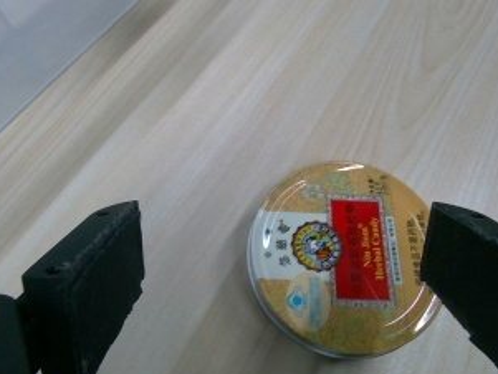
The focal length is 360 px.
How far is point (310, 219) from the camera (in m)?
0.13
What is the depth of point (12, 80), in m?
0.18
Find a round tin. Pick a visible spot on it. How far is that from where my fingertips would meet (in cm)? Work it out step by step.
Where the fingertips would meet: at (282, 222), depth ≈ 11.4 cm
Round tin: at (343, 265), depth ≈ 12.3 cm
Ahead = object depth − fingertip depth = 12.3 − 11.4 = 0.9 cm
Right of the fingertips ≈ 2.2 cm
Down from the fingertips ≈ 1.5 cm
Total distance = √(ahead² + right² + down²) = √(0.9² + 2.2² + 1.5²) = 2.8 cm
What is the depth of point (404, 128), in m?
0.18
